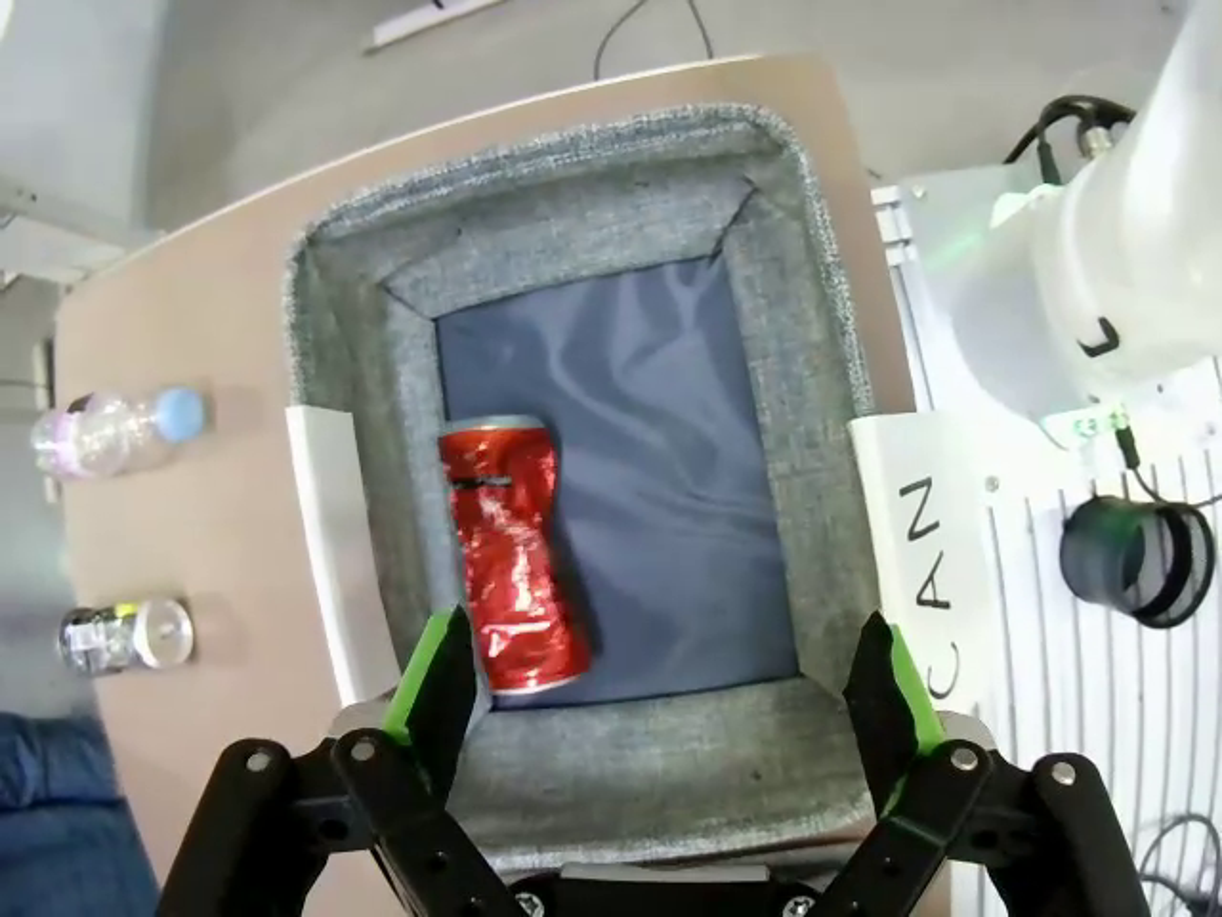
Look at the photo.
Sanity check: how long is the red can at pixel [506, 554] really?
~4.8 inches
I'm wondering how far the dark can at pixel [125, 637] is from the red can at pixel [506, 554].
~11.0 inches
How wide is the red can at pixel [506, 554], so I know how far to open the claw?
~1.7 inches
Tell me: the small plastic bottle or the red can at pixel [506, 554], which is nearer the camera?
The red can
